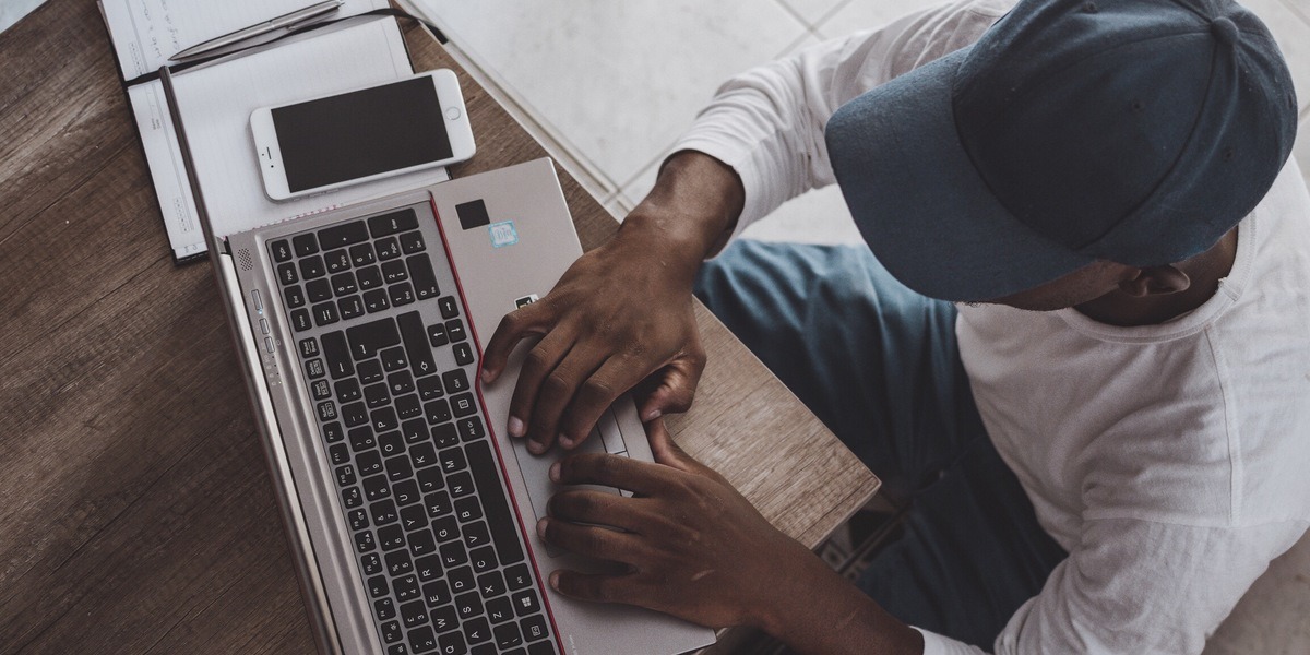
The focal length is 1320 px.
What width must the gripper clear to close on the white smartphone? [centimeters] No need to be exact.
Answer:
The white smartphone: about 7 cm.
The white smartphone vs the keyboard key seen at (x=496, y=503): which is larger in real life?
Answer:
The white smartphone is larger.
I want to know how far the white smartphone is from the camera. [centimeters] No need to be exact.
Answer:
Looks like 100 cm.
